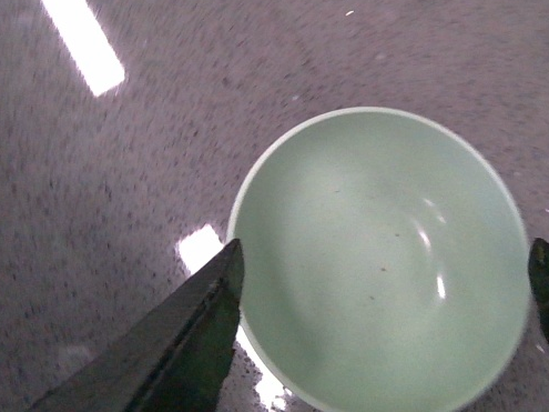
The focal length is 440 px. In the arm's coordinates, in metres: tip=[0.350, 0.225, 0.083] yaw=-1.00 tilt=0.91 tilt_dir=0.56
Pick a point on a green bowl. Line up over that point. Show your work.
Green bowl: pixel (380, 257)
Spot straight below the gripper: (353, 295)
Gap right in the picture ~ 0.015 m
Gap up in the picture ~ 0.020 m
Picture right, in the arm's axes = (cos(yaw), sin(yaw)) = (cos(-1.00), sin(-1.00)) = (0.540, -0.841)
Picture up, in the arm's axes = (-sin(yaw), cos(yaw)) = (0.841, 0.540)
Move = gap right * picture right + gap up * picture up = 0.015 * (0.540, -0.841) + 0.020 * (0.841, 0.540) = (0.025, -0.002) m
Goal = tip + move = (0.350, 0.225) + (0.025, -0.002) = (0.375, 0.223) m
Length of the move = sqrt(0.025**2 + (-0.002)**2) = 0.025 m
Already lined up (within 0.02 m)? 0.025 >= 0.02, so no
